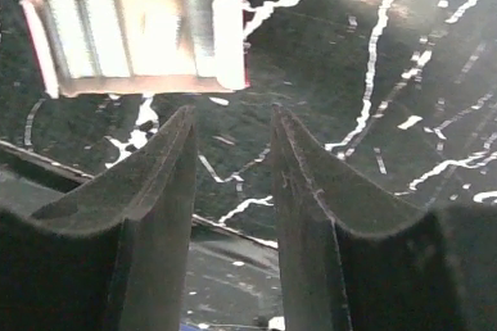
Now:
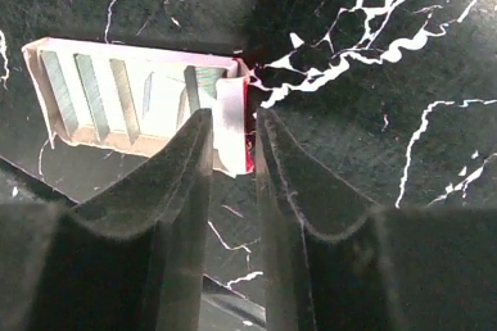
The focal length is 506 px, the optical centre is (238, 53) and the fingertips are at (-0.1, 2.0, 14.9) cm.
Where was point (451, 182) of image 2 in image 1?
[406, 69]
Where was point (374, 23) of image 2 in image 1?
out of view
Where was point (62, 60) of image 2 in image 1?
[61, 9]
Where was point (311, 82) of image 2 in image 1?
out of view
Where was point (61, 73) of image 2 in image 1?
[59, 23]
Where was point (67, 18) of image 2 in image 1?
out of view
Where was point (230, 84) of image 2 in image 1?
[227, 1]
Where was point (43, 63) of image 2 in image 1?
[41, 13]
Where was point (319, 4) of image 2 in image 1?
out of view
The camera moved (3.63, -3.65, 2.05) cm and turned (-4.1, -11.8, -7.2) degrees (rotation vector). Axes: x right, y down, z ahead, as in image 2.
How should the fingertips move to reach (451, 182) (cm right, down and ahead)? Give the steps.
In image 1: (406, 69)
Lens distortion: small
With the camera's turn undone = (406, 69) rotated by (4.1, 11.8, 7.2) degrees = (530, 62)
Shift in y = 62 - 182 = -120 px
Pixels from centre = 62 - 53 = 9 px
Depth = (focal length * move down - pixels from centre * move ahead) / shift = (506 * (-3.65) - 9 * 2.05) / (-120) = (-1846.9 - 18.45) / (-120) = -1865.35 / (-120) = 15.5 cm
Right of the camera = (x - centre x) * depth / focal length = (451 - 238) * 15.5 / 506 = 6.5 cm
Down from the camera = (y - centre y) * depth / focal length = (182 - 53) * 15.5 / 506 = 4.0 cm
From the fingertips = (right, down, depth) - fingertips = (6.5, 4.0, 15.5) - (-0.1, 2.0, 14.9) = (6.6, 2.0, 0.6) cm
Between the fingers? no
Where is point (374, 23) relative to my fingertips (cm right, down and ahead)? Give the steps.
In image 1: out of view, so can't triangulate
Estimated depth ≈ 13.5 cm
Right of the camera = (x - centre x) * depth / focal length = (374 - 238) * 13.5 / 506 = 3.6 cm
Down from the camera = (y - centre y) * depth / focal length = (23 - 53) * 13.5 / 506 = -0.8 cm
From the fingertips = (right, down, depth) - fingertips = (3.6, -0.8, 13.5) - (-0.1, 2.0, 14.9) = (3.7, -2.8, -1.4) cm
Between the fingers? no
